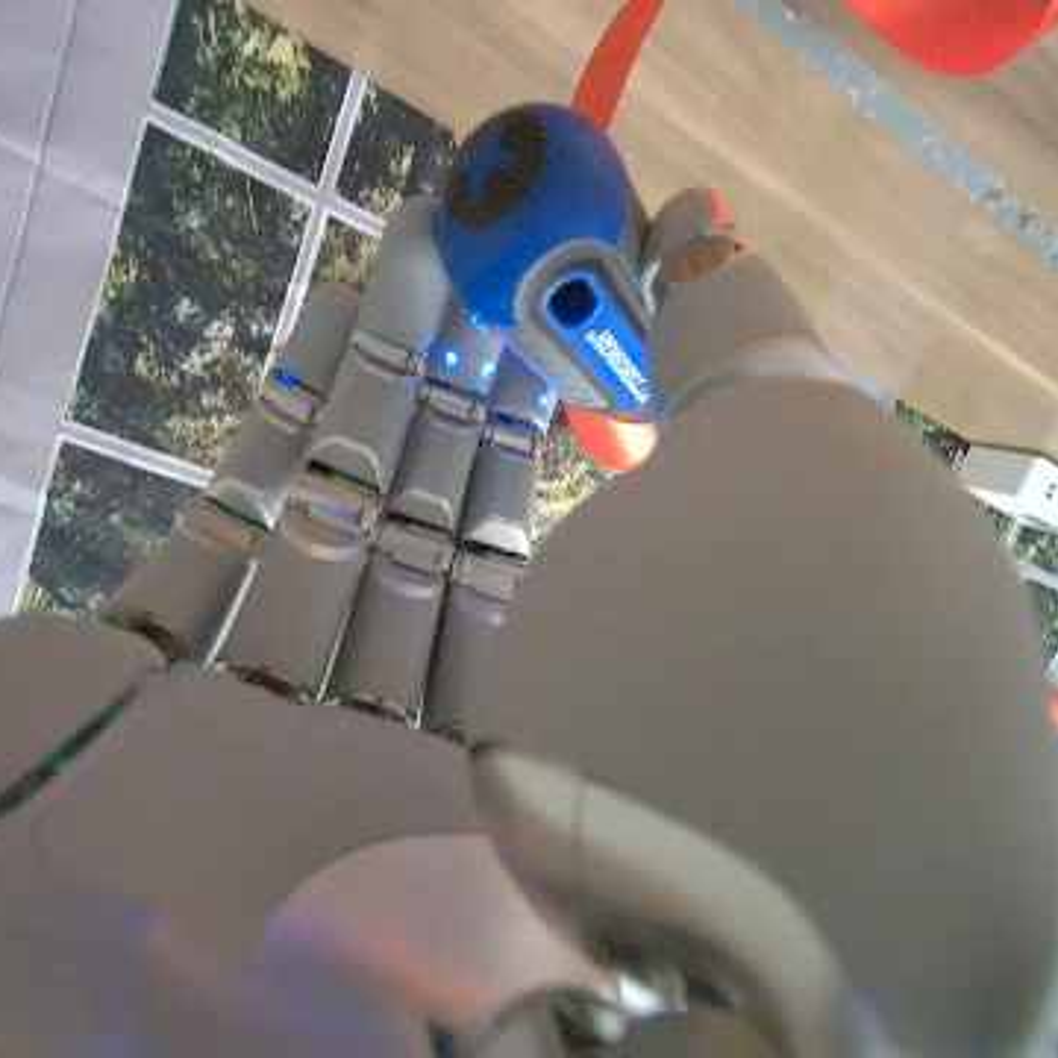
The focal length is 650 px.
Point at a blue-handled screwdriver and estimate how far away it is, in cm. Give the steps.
Location: (542, 248)
Edge pixels: (459, 294), (640, 245)
Apparent span = sqrt((640 - 459)^2 + (294 - 245)^2) = 188 px
Physical span: about 2.9 cm
Distance from the camera = focal length * physical span / apparent span = 650 * 2.9 / 188 = 10.0 cm
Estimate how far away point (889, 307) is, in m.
0.472
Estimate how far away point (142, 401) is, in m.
0.451
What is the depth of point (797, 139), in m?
0.326
